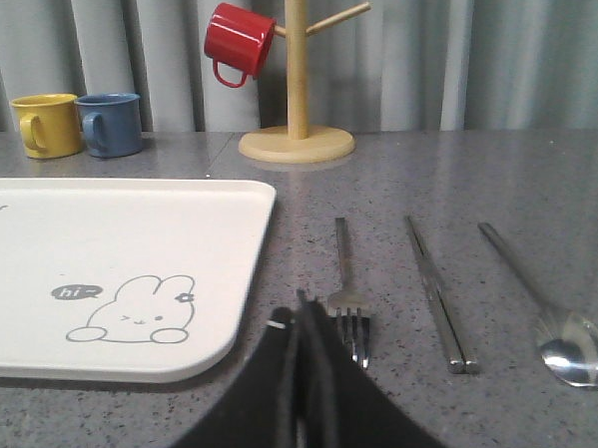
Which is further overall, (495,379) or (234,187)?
(234,187)

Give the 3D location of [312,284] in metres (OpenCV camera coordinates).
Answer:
(0.009, 0.040, 0.323)

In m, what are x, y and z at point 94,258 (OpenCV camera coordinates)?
(-0.148, 0.025, 0.357)

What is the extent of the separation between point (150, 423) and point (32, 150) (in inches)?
18.98

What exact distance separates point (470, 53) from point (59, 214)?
1.793 ft

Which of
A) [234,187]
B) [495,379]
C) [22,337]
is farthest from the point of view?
[234,187]

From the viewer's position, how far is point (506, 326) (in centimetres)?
28.0

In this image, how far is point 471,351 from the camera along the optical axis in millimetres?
254

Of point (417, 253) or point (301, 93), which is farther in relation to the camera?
point (301, 93)

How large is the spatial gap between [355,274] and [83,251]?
0.664ft

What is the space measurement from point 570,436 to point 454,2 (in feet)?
1.858

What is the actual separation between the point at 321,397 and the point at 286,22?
0.560 meters

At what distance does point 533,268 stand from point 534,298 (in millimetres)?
39

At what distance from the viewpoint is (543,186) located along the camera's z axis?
485 millimetres

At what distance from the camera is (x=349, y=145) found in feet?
1.990

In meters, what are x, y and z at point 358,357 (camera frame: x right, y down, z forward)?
(0.030, 0.068, 0.254)

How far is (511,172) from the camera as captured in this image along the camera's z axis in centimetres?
52.9

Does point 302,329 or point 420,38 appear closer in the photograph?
point 302,329

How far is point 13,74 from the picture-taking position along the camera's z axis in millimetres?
695

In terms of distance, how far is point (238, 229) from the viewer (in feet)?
1.304

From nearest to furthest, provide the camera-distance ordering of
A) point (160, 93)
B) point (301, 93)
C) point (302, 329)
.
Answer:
point (302, 329), point (301, 93), point (160, 93)

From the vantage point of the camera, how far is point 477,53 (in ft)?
2.188

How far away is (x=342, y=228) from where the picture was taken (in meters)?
0.399
